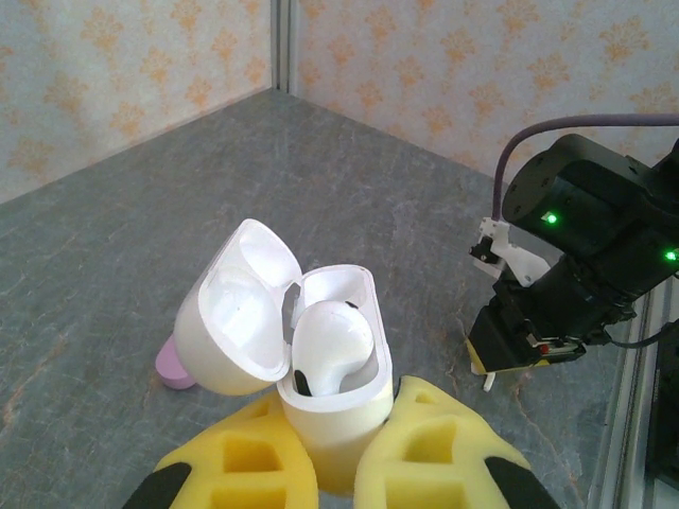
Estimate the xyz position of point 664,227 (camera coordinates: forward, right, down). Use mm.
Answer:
(266, 213, -18)

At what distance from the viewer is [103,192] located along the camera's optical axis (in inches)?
21.94

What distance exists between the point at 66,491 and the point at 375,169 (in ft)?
1.775

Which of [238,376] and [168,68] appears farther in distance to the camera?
[168,68]

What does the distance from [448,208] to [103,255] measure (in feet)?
1.495

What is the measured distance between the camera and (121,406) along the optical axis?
35.5 cm

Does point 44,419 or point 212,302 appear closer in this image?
point 212,302

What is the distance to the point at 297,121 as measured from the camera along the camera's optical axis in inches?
29.60

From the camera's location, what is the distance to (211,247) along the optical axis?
0.503 meters

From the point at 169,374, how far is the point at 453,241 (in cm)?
38.0

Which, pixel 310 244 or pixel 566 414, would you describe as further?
pixel 310 244

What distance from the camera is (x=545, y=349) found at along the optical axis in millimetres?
323

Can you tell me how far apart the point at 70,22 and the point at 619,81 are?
0.717 m

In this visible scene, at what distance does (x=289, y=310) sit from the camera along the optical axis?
0.092 meters

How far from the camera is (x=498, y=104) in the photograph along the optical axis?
665mm

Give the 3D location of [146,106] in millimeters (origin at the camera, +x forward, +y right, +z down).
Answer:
(649, -294, -233)

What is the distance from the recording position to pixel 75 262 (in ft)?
1.526
